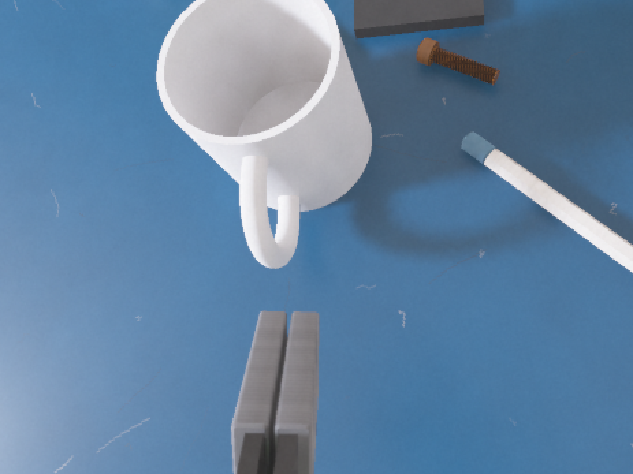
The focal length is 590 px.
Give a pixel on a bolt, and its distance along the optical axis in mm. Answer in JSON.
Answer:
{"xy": [454, 62], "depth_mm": 277}

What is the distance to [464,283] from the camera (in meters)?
0.259

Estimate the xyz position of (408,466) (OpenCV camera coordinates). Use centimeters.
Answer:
(3.8, 9.3, 24.6)

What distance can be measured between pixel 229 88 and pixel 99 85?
0.101m

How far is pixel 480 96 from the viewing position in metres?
0.279

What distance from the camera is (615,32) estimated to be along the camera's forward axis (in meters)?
0.272

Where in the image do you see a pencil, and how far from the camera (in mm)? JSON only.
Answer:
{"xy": [604, 238], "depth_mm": 241}

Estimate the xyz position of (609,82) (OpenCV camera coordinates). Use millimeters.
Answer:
(136, -72, 266)

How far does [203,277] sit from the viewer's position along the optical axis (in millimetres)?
288

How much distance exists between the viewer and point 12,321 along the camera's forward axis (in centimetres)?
30.7

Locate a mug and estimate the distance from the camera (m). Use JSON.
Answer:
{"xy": [259, 84], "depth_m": 0.292}

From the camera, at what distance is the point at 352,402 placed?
0.257m

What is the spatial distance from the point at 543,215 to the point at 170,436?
19.4cm

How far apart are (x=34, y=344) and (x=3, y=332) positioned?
0.067 ft

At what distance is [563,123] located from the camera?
26.6 centimetres

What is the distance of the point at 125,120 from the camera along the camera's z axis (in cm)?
32.4

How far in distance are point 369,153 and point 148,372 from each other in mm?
147
